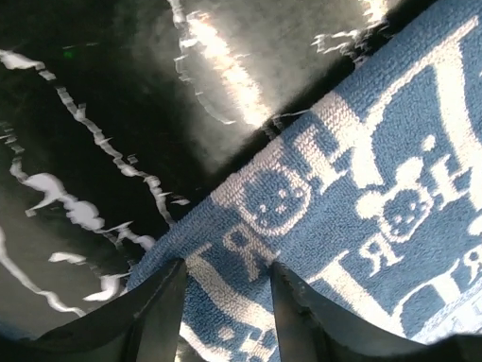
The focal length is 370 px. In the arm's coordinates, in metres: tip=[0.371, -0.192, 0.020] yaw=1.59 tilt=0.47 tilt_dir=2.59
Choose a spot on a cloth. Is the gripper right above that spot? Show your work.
Cloth: pixel (392, 197)
Going straight down, the gripper lands at: (226, 271)
Error right in the picture ≈ 0.070 m
Error up in the picture ≈ 0.027 m
Picture right, in the arm's axes = (cos(yaw), sin(yaw)) = (cos(1.59), sin(1.59)) = (-0.019, 1.000)
Picture up, in the arm's axes = (-sin(yaw), cos(yaw)) = (-1.000, -0.019)
Move = error right × picture right + error up × picture up = 0.070 × (-0.019, 1.000) + 0.027 × (-1.000, -0.019) = (-0.028, 0.069) m
Goal = tip + move = (0.371, -0.192) + (-0.028, 0.069) = (0.343, -0.123) m
Length of the move = √((-0.028)² + 0.069²) = 0.074 m
Lined up (within 0.02 m)? 0.074 ≥ 0.02, so no
